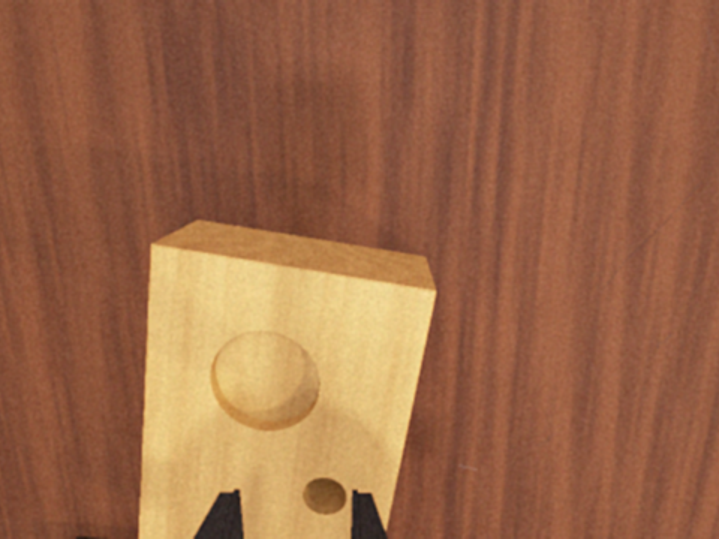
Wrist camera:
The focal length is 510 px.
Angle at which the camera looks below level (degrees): 74
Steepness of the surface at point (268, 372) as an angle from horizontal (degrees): 0
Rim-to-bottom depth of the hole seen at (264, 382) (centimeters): 0.6
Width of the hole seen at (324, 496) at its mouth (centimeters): 1.5
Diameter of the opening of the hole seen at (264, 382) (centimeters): 3.4
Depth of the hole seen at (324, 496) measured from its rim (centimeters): 1.6
